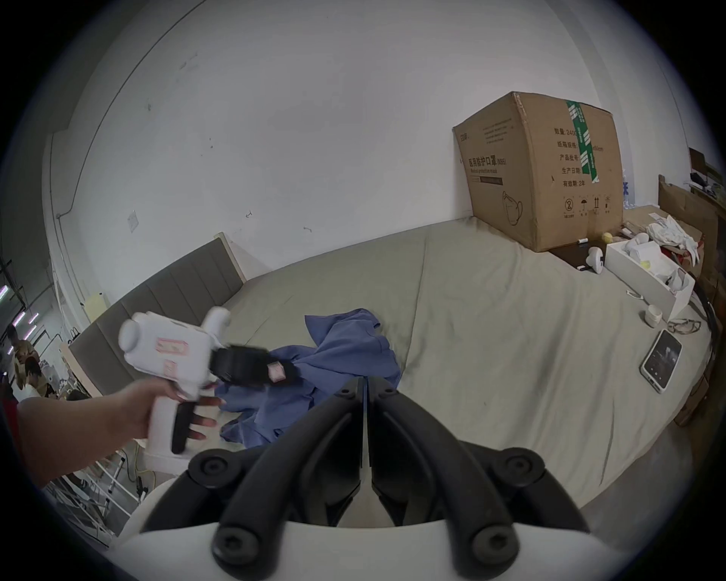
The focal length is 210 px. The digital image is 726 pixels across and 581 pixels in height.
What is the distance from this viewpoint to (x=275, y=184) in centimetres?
106.4

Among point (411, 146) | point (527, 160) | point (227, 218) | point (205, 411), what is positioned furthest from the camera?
point (227, 218)

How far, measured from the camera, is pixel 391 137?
0.904 m

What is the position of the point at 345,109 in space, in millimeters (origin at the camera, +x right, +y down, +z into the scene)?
(-89, -928, 841)

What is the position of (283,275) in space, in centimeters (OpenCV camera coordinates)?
(-43.3, -8.3, 111.1)

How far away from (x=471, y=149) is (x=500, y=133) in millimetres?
303

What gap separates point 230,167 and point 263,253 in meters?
0.606

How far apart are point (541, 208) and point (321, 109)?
3.592 ft

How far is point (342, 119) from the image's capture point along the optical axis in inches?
34.31

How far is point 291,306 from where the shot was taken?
0.721 m

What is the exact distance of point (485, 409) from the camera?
9.31 inches

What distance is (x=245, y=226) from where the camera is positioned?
1196 mm

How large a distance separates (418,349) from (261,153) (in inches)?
50.14

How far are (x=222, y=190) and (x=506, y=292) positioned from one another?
1531 millimetres

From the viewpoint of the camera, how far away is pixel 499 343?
1.054 ft

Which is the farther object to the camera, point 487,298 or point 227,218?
point 227,218

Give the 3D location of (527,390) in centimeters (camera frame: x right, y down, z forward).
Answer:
(23.8, 14.4, 22.9)

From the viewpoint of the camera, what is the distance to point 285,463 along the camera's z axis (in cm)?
4.6

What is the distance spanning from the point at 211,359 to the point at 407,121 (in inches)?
47.64

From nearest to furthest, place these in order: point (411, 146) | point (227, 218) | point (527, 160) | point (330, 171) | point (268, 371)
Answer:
point (268, 371) < point (527, 160) < point (411, 146) < point (330, 171) < point (227, 218)

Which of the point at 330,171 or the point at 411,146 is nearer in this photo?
the point at 411,146

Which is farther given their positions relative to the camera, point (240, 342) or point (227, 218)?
point (227, 218)

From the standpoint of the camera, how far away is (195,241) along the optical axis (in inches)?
49.64
